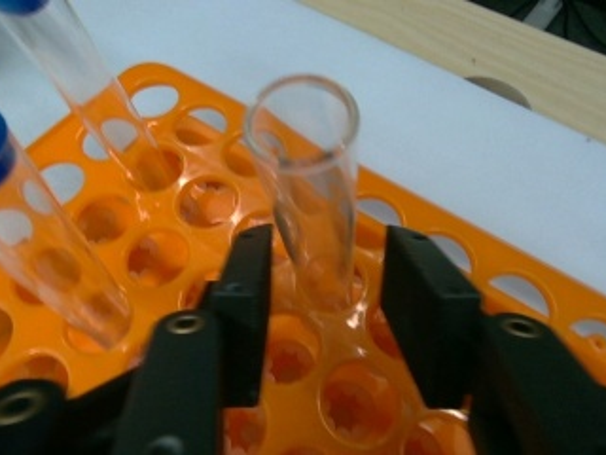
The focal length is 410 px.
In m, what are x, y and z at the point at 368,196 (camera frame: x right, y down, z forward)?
(0.020, -0.010, 0.127)

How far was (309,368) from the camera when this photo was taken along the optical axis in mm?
105

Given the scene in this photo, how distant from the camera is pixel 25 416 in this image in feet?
0.17

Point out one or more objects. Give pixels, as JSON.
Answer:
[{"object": "uncapped clear tube", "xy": [309, 190]}, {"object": "orange rack", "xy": [481, 283]}]

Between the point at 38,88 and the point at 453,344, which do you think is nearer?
the point at 453,344

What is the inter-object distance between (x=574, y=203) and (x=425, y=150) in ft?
0.22

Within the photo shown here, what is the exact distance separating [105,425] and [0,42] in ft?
0.87

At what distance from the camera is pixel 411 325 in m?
0.08

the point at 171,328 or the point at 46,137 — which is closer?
the point at 171,328

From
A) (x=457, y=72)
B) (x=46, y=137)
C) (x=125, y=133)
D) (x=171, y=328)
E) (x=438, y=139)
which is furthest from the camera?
(x=457, y=72)

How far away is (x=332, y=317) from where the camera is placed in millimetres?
109

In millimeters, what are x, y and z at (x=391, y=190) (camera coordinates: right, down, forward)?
(27, -11, 129)

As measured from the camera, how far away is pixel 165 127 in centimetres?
13.9

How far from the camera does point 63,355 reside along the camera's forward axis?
0.10 metres

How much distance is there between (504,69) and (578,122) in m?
0.05

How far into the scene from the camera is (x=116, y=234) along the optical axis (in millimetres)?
121

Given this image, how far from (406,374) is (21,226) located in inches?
3.48

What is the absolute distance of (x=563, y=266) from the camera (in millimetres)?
169
